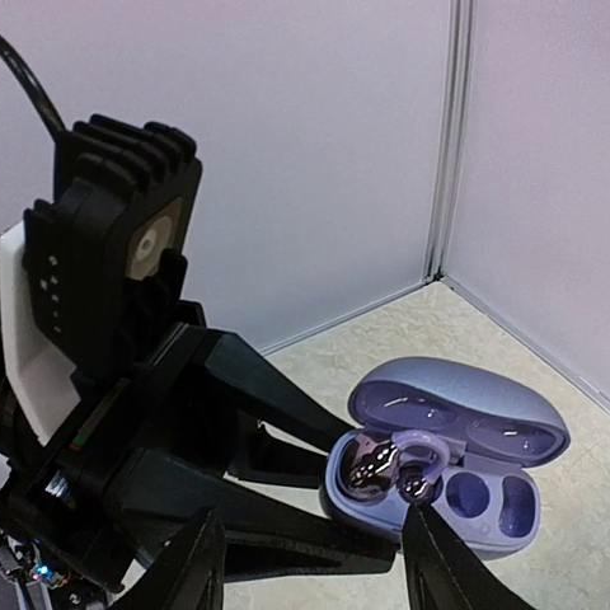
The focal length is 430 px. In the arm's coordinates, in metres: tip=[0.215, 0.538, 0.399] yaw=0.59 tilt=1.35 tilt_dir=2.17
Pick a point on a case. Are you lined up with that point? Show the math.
Case: pixel (497, 498)
Going straight down, the gripper lands at: (314, 541)
Error right in the picture ≈ 0.046 m
Error up in the picture ≈ 0.003 m
Picture right, in the arm's axes = (cos(yaw), sin(yaw)) = (cos(0.59), sin(0.59)) = (0.831, 0.556)
Picture up, in the arm's axes = (-sin(yaw), cos(yaw)) = (-0.556, 0.831)
Move = error right · picture right + error up · picture up = 0.046 · (0.831, 0.556) + 0.003 · (-0.556, 0.831) = (0.037, 0.028) m
Goal = tip + move = (0.215, 0.538) + (0.037, 0.028) = (0.252, 0.566) m
Length of the move = √(0.037² + 0.028²) = 0.046 m
Lined up (within 0.02 m)? 0.046 ≥ 0.02, so no
